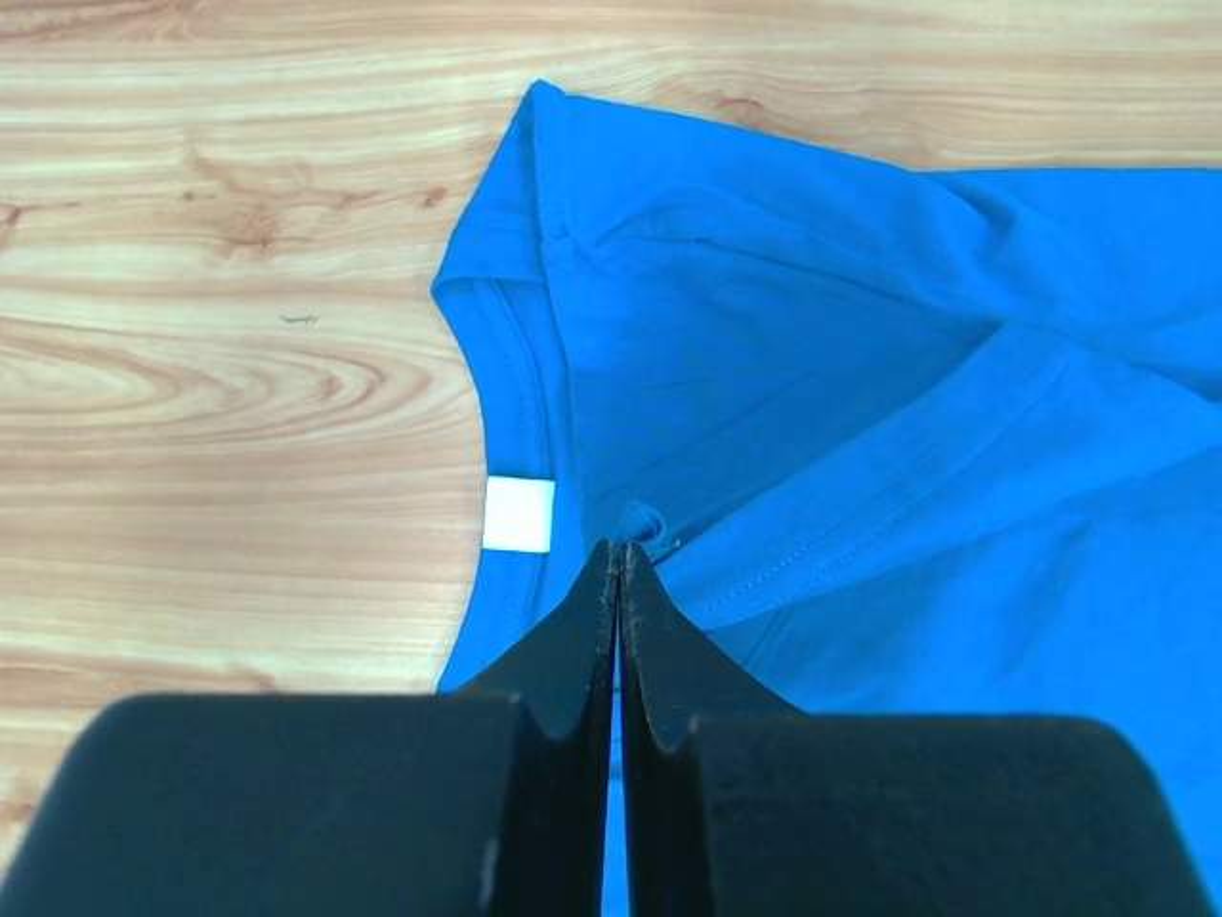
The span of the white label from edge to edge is 2.3 cm.
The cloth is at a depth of 24.4 cm.
